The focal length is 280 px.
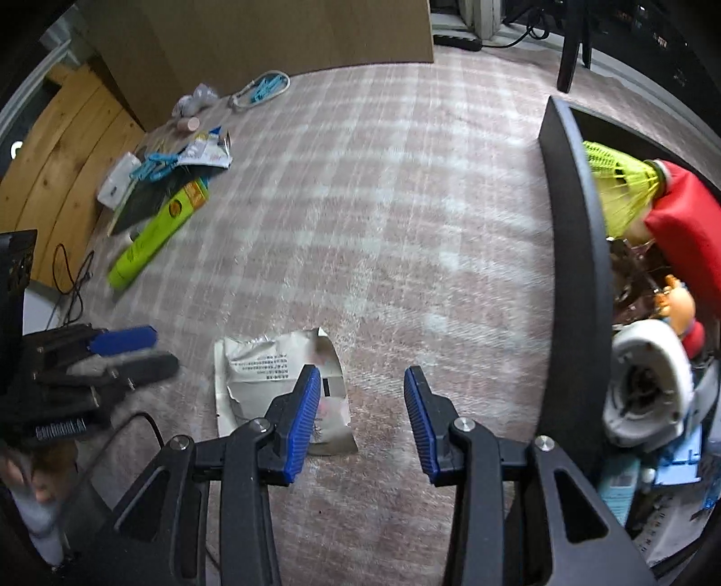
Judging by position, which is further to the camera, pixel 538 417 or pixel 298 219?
pixel 298 219

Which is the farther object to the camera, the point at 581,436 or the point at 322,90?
the point at 322,90

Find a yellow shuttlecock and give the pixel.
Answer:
[618, 180]

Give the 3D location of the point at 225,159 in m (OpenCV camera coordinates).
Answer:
(-0.132, -0.138, 0.225)

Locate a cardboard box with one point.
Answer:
(270, 35)

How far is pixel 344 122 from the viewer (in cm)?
20.6

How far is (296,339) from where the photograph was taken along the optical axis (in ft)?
0.505

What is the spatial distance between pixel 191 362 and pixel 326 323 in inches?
4.49

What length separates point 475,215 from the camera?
15.8 cm

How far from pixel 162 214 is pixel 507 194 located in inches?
11.82

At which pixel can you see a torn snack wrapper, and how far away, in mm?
(205, 150), 219 mm

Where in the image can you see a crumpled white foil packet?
(280, 387)

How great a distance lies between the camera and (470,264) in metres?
0.151

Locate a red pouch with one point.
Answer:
[685,235]

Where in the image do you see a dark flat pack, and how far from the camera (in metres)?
(144,198), 0.253 metres

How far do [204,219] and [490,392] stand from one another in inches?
10.12

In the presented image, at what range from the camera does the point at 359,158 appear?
190 mm

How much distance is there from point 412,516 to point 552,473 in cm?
10.6

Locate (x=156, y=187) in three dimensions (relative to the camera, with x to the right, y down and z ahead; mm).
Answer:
(-247, -137, 249)

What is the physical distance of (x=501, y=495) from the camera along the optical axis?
0.047 metres

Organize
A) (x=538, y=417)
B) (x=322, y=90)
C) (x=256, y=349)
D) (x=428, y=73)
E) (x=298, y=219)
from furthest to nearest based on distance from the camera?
(x=322, y=90) → (x=428, y=73) → (x=298, y=219) → (x=256, y=349) → (x=538, y=417)

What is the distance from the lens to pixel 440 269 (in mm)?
155

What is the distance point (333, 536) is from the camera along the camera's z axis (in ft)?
0.411
